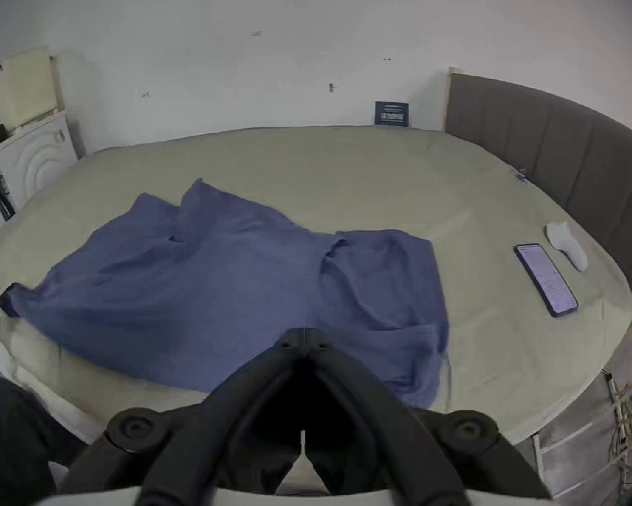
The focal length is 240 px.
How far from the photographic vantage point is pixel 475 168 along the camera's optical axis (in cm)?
57.9

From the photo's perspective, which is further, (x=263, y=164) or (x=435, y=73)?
(x=435, y=73)

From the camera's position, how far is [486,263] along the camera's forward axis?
0.334m

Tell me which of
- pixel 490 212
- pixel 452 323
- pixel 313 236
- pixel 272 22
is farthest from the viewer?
pixel 272 22

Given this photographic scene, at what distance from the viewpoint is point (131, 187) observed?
1.789 ft

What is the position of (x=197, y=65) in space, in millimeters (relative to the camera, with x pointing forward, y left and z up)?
(807, 557, 866)

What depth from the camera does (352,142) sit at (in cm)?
78.6

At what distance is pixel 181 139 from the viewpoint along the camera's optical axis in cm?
95.1

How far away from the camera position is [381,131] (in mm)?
921

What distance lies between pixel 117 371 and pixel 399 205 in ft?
1.723

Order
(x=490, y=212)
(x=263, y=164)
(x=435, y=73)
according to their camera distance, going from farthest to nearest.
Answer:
(x=435, y=73), (x=263, y=164), (x=490, y=212)

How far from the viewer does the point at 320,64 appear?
86.1 cm

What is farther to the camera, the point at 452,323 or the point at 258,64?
the point at 258,64

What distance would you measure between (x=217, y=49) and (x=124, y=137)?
2.459 ft

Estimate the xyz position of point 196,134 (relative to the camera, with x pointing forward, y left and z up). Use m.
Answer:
(1.041, 0.615, 0.596)

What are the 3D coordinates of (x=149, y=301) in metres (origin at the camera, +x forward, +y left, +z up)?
(0.263, 0.214, -0.068)

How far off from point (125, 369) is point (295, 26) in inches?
49.09

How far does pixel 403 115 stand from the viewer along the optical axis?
1028mm

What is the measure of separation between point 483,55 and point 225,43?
130.5 centimetres

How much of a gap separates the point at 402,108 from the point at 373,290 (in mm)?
1089

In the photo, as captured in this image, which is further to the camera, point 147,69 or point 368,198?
point 147,69

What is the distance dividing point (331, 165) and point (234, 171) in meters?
0.260

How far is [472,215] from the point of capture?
1.390ft
